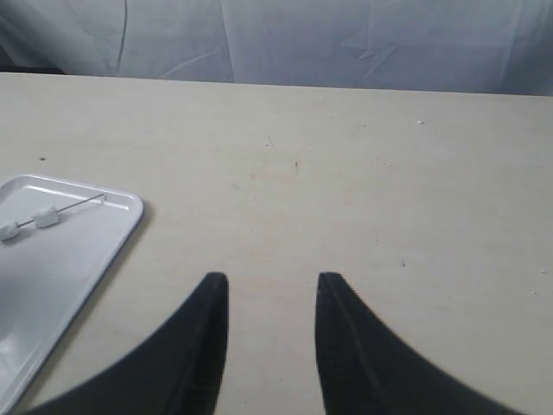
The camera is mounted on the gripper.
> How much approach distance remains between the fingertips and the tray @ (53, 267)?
28.6 centimetres
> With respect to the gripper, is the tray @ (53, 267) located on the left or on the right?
left
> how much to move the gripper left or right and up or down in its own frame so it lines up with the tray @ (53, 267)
22.4 centimetres to the left / 15.7 centimetres down
